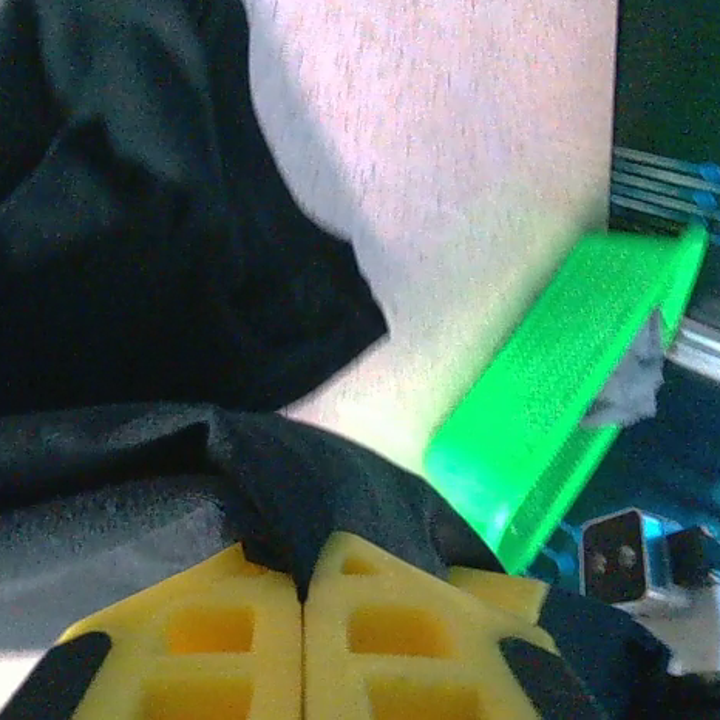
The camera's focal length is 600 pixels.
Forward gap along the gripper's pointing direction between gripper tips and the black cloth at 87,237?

123 mm.

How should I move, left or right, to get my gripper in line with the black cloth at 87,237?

Left.

